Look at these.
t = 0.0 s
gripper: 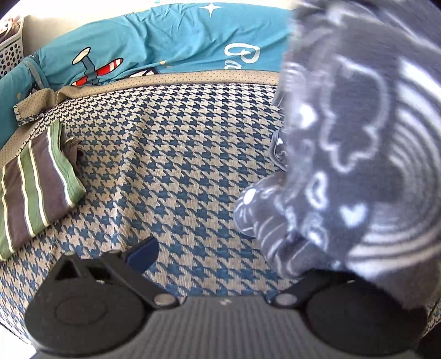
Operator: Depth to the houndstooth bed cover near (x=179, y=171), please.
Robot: The depth is 263 millimetres.
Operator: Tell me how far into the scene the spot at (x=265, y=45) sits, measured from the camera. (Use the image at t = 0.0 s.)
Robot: Maybe 358 millimetres.
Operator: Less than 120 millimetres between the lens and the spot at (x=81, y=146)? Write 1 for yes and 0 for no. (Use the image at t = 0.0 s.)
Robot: 0
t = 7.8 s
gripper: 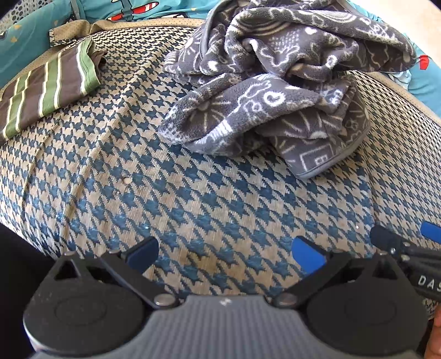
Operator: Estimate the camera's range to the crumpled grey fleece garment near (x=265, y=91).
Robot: It's 138 millimetres away.
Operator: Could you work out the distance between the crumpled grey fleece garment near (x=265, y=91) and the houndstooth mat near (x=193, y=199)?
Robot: Straight line: 109 millimetres.
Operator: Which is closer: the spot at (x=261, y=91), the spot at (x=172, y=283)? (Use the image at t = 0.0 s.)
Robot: I'd say the spot at (x=172, y=283).
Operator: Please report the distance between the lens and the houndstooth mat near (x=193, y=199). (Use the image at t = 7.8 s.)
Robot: Roughly 183 millimetres from the viewpoint.
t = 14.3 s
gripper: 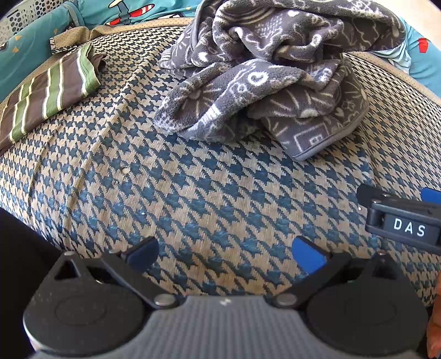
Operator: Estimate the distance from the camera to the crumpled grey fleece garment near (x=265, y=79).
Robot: It's 130 millimetres away.
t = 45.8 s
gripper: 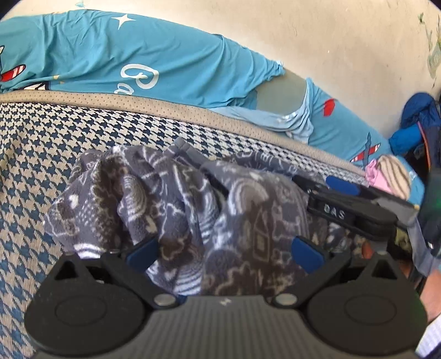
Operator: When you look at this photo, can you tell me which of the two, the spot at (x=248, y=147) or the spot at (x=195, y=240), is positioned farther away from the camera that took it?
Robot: That's the spot at (x=248, y=147).
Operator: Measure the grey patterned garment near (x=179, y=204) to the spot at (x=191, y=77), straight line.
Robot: approx 307 millimetres
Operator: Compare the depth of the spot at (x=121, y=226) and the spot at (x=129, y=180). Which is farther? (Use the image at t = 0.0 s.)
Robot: That's the spot at (x=129, y=180).
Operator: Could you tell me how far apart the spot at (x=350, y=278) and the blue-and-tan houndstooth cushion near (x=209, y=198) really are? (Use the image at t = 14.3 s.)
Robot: That's roughly 129 millimetres.
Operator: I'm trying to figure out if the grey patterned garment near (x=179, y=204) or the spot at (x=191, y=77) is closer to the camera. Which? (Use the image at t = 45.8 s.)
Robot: The grey patterned garment near (x=179, y=204), by the look of it.
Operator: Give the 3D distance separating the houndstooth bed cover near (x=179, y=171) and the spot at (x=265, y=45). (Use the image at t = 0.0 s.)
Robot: It's about 336 millimetres.
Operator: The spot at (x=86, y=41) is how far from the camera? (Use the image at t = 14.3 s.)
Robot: I'd estimate 382 millimetres.
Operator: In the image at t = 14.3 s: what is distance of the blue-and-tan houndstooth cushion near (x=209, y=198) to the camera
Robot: The camera is 179 millimetres from the blue-and-tan houndstooth cushion near (x=209, y=198).
